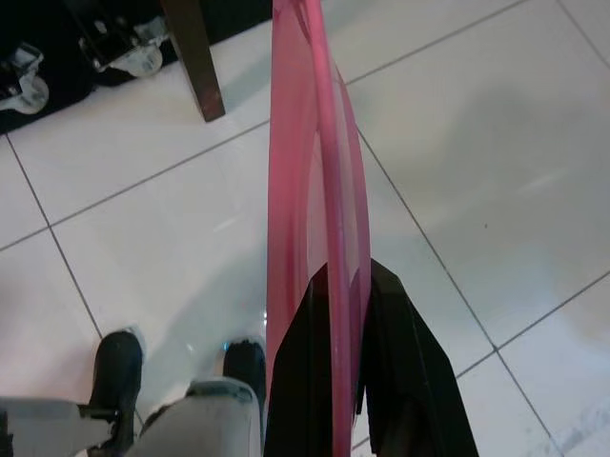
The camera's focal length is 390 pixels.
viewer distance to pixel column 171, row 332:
65.4 centimeters.
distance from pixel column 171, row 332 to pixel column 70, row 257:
22.1 centimeters.
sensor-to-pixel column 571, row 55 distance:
84.9 centimeters.
